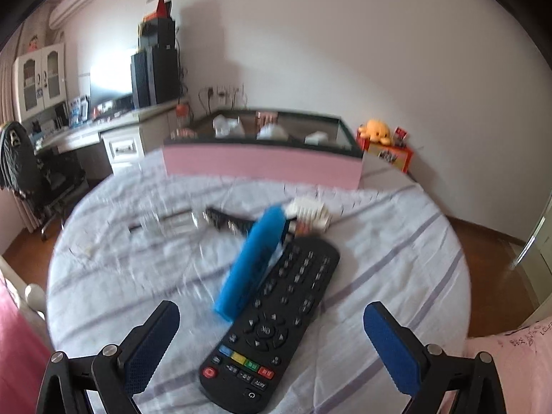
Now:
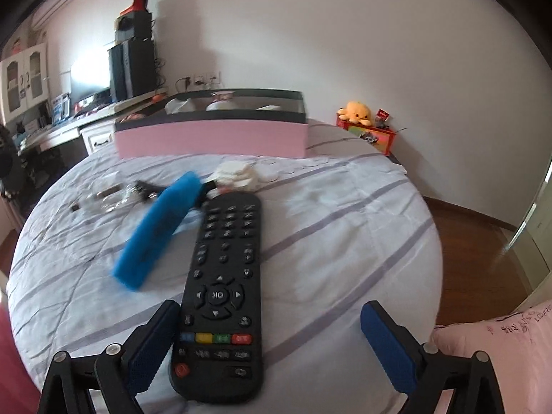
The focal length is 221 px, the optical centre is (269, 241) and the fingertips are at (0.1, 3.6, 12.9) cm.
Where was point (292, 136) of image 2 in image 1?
[349, 170]
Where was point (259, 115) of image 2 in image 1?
[321, 148]
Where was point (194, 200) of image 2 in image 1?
[281, 235]
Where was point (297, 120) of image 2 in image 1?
[353, 154]
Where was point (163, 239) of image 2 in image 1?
[261, 274]
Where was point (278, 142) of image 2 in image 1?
[336, 174]
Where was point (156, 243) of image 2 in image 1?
[253, 278]
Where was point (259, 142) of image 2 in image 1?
[317, 172]
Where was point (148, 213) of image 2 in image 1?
[246, 248]
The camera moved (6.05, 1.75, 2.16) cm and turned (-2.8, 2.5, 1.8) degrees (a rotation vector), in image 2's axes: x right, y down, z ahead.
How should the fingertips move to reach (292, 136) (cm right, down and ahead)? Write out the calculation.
Same point in image 1: (349, 170)
Lens distortion: too large to triangulate
Estimated depth ~ 23.7 cm
Right of the camera ~ 2.6 cm
Down from the camera ~ -12.2 cm
From the fingertips = (right, down, depth) - fingertips = (2.6, -12.2, 23.7) - (0.1, 3.6, 12.9) = (2.5, -15.8, 10.8) cm
Would closing now pinch that exact spot? no
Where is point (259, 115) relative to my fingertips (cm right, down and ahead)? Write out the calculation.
Same point in image 1: (321, 148)
Lens distortion: too large to triangulate
Estimated depth ~ 22.4 cm
Right of the camera ~ -1.2 cm
Down from the camera ~ -14.5 cm
From the fingertips = (right, down, depth) - fingertips = (-1.2, -14.5, 22.4) - (0.1, 3.6, 12.9) = (-1.3, -18.1, 9.5) cm
Would closing now pinch that exact spot? no
